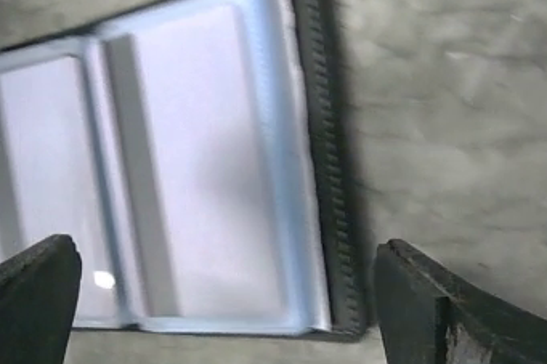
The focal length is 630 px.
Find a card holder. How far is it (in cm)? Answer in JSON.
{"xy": [167, 132], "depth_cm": 18.4}
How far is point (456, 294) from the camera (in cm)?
10.3
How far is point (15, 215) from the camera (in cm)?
22.0
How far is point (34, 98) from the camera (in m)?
0.21
